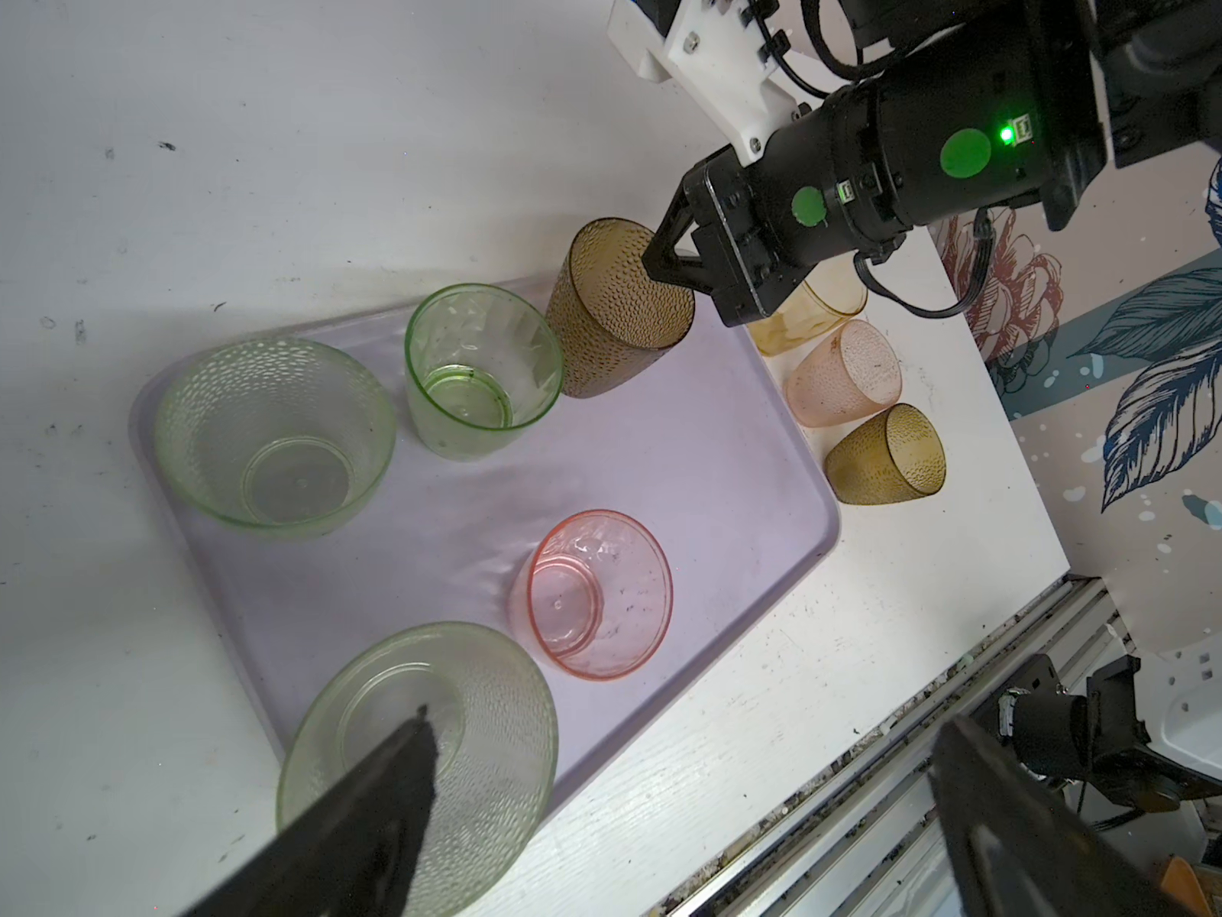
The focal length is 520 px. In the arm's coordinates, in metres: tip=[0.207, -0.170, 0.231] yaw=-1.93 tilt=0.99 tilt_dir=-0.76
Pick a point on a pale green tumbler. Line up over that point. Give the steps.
Pale green tumbler: at (492, 715)
Where the gripper would land: (517, 719)
Error right in the picture ≈ -0.009 m
Error up in the picture ≈ 0.001 m
Picture right, in the arm's axes = (cos(yaw), sin(yaw)) = (cos(-1.93), sin(-1.93)) = (-0.352, -0.936)
Picture up, in the arm's axes = (-sin(yaw), cos(yaw)) = (0.936, -0.352)
Move = error right × picture right + error up × picture up = -0.009 × (-0.352, -0.936) + 0.001 × (0.936, -0.352) = (0.004, 0.008) m
New position = tip + move = (0.207, -0.170) + (0.004, 0.008) = (0.211, -0.162) m
Distance to move = √(0.004² + 0.008²) = 0.009 m
Lined up to begin with (within 0.02 m)? 0.009 < 0.02, so yes
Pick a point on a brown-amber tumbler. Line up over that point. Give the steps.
Brown-amber tumbler: at (889, 457)
Where the gripper would land: (517, 719)
Error right in the picture ≈ 0.268 m
Error up in the picture ≈ 0.160 m
Picture right, in the arm's axes = (cos(yaw), sin(yaw)) = (cos(-1.93), sin(-1.93)) = (-0.352, -0.936)
Picture up, in the arm's axes = (-sin(yaw), cos(yaw)) = (0.936, -0.352)
Move = error right × picture right + error up × picture up = 0.268 × (-0.352, -0.936) + 0.160 × (0.936, -0.352) = (0.055, -0.307) m
New position = tip + move = (0.207, -0.170) + (0.055, -0.307) = (0.262, -0.477) m
Distance to move = √(0.055² + (-0.307)²) = 0.312 m
Lined up to begin with (within 0.02 m)? 0.312 ≥ 0.02, so no
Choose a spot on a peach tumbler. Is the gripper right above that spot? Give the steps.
Peach tumbler: at (845, 373)
Where the gripper would land: (517, 719)
Error right in the picture ≈ 0.230 m
Error up in the picture ≈ 0.218 m
Picture right, in the arm's axes = (cos(yaw), sin(yaw)) = (cos(-1.93), sin(-1.93)) = (-0.352, -0.936)
Picture up, in the arm's axes = (-sin(yaw), cos(yaw)) = (0.936, -0.352)
Move = error right × picture right + error up × picture up = 0.230 × (-0.352, -0.936) + 0.218 × (0.936, -0.352) = (0.123, -0.292) m
New position = tip + move = (0.207, -0.170) + (0.123, -0.292) = (0.330, -0.462) m
Distance to move = √(0.123² + (-0.292)²) = 0.317 m
Lined up (within 0.02 m)? 0.317 ≥ 0.02, so no
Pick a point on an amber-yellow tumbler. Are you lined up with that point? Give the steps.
Amber-yellow tumbler: at (793, 329)
Where the gripper would land: (517, 719)
Error right in the picture ≈ 0.205 m
Error up in the picture ≈ 0.262 m
Picture right, in the arm's axes = (cos(yaw), sin(yaw)) = (cos(-1.93), sin(-1.93)) = (-0.352, -0.936)
Picture up, in the arm's axes = (-sin(yaw), cos(yaw)) = (0.936, -0.352)
Move = error right × picture right + error up × picture up = 0.205 × (-0.352, -0.936) + 0.262 × (0.936, -0.352) = (0.173, -0.284) m
New position = tip + move = (0.207, -0.170) + (0.173, -0.284) = (0.380, -0.454) m
Distance to move = √(0.173² + (-0.284)²) = 0.333 m
Lined up (within 0.02 m)? 0.333 ≥ 0.02, so no
